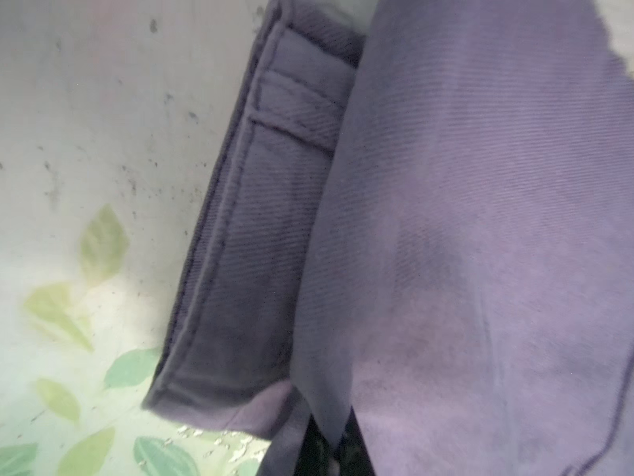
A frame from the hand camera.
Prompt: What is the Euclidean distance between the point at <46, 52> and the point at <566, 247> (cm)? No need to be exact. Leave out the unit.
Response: 22

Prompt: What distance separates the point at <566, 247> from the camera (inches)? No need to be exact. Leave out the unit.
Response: 5

